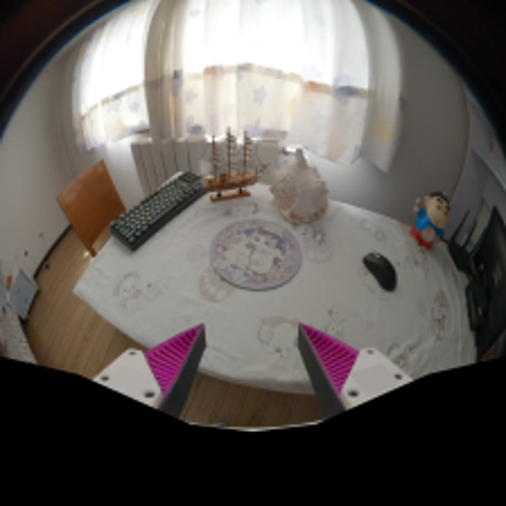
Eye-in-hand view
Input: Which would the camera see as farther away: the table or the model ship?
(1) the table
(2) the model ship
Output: (2) the model ship
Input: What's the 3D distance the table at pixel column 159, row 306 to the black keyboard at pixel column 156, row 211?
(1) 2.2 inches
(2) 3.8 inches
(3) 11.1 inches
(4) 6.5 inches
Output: (3) 11.1 inches
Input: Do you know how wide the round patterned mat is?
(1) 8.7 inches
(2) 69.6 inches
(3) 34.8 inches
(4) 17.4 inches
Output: (1) 8.7 inches
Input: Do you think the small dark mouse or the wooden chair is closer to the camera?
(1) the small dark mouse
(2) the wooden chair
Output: (1) the small dark mouse
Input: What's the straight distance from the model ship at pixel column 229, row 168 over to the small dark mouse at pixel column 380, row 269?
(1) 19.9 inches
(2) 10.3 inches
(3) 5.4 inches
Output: (1) 19.9 inches
